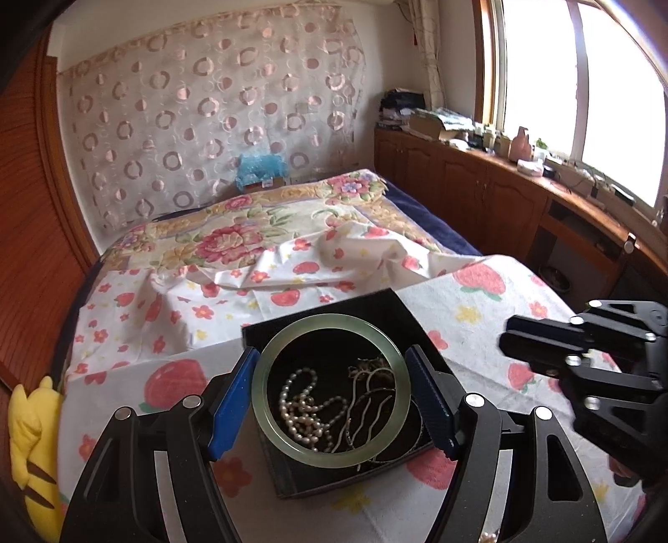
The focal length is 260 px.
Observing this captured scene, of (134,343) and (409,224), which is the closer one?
(134,343)

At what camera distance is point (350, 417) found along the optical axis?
0.181m

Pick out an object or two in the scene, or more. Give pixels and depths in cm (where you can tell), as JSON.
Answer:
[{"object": "floral cover", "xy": [233, 238], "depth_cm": 94.3}, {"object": "open black box", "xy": [334, 307]}, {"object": "strawberry-print cloth", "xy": [480, 293], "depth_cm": 28.5}, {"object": "pearl necklace", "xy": [300, 411]}, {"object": "pale green jade bangle", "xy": [266, 400]}, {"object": "yellow plush toy", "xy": [32, 443]}]

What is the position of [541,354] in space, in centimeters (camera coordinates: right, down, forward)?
(11.0, 3.7, 9.9)

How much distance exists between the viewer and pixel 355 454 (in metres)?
0.093

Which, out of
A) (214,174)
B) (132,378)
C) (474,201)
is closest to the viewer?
(132,378)

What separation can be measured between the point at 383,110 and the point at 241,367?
224.5cm

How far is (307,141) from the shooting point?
5.711ft

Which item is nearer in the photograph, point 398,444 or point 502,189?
point 398,444

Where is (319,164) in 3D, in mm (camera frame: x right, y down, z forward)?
(-112, -944, 1880)

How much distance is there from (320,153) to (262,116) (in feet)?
1.790

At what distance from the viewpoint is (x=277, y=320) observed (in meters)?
0.191

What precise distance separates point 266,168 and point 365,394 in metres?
1.854

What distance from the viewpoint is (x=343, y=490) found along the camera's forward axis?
140mm

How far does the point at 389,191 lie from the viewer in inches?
46.95

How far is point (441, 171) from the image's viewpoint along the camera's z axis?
1422mm

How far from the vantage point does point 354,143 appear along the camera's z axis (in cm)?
187.9

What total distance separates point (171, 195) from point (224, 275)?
4.422ft
